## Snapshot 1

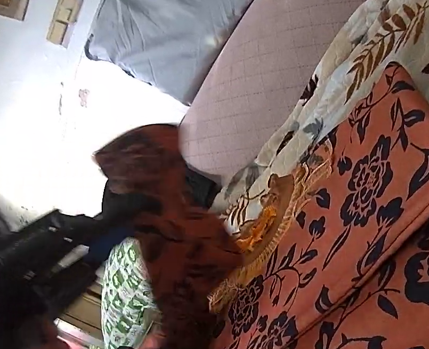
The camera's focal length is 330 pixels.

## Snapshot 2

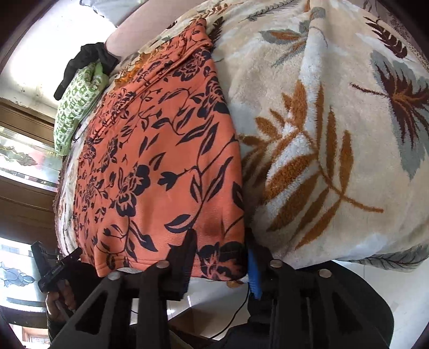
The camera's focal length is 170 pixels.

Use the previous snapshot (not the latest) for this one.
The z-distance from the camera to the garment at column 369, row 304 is 168mm.
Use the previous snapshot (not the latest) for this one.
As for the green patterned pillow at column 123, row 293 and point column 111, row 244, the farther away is the green patterned pillow at column 123, row 293.
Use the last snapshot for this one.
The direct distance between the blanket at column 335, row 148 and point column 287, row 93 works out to 66mm.
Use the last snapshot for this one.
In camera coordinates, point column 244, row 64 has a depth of 153mm.
